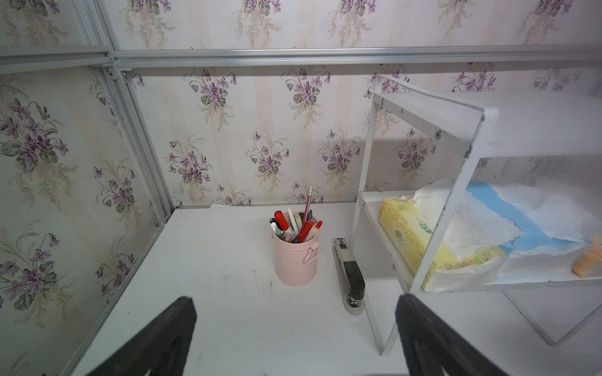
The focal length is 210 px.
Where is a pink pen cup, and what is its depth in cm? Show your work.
Position in the image: (295, 256)
Endpoints: (275, 259), (316, 259)
Size in pixels = 316 - 275 = 41 px
Actual size ≈ 8.2 cm
Depth = focal length × actual size / size in pixels = 210 × 8.2 / 41 = 42.0 cm
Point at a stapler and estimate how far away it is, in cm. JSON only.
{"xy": [352, 284], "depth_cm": 37.5}
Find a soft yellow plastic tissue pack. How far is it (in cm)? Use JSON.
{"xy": [402, 222], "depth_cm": 28.0}
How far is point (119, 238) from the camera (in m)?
0.494
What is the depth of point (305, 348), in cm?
34.4
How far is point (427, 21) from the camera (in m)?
0.485
